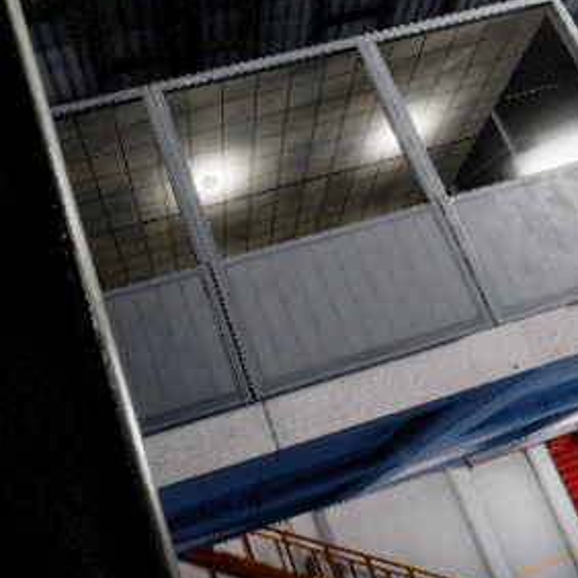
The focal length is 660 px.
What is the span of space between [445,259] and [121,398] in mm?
4545

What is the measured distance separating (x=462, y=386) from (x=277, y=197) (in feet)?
13.1

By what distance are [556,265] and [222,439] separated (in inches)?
121

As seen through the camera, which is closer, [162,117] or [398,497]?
[162,117]

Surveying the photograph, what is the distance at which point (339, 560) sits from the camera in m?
15.3

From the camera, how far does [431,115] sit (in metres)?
7.80

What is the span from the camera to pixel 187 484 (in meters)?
4.68

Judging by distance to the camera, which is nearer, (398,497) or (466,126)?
(466,126)

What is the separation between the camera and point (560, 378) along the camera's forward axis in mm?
7489

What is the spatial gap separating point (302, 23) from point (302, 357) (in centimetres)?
542

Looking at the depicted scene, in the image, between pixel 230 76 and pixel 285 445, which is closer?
pixel 285 445

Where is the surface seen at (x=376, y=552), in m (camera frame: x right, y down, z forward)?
(2.12, 6.49, 15.47)

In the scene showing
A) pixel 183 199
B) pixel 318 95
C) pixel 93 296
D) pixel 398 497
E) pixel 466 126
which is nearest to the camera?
pixel 93 296

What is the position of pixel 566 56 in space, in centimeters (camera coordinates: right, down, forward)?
(455, -375, 1160)

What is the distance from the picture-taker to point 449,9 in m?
9.46

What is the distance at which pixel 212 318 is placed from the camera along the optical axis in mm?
5058

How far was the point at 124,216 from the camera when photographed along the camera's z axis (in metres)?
7.39

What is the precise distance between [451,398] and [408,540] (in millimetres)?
11989

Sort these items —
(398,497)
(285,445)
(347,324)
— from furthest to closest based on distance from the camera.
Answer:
(398,497) > (347,324) > (285,445)

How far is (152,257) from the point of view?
8.41 metres

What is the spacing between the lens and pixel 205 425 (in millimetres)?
4655

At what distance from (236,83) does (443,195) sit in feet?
6.99

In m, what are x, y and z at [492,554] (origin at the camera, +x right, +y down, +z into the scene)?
(4.98, 6.54, 15.59)
